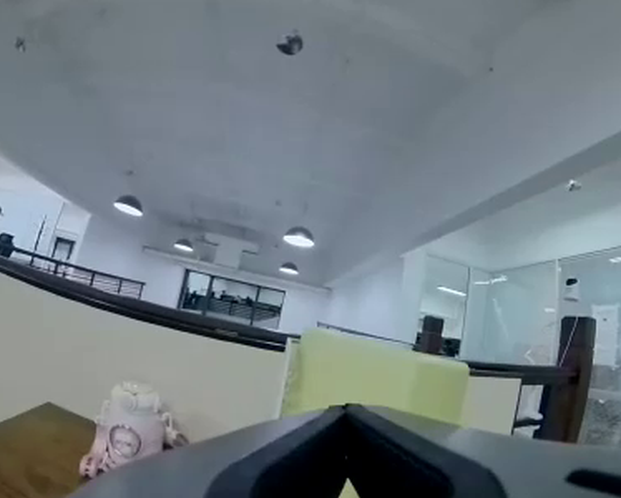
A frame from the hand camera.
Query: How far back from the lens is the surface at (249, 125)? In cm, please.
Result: Depth: 338 centimeters.
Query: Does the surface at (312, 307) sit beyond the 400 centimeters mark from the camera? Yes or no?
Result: Yes.
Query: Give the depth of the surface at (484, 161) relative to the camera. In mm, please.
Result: Close to 1684 millimeters.
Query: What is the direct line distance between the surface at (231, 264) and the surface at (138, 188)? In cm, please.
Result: Straight line: 289 centimeters.
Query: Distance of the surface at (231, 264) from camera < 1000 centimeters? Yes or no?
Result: Yes.
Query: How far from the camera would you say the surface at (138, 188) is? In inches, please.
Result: About 213 inches.
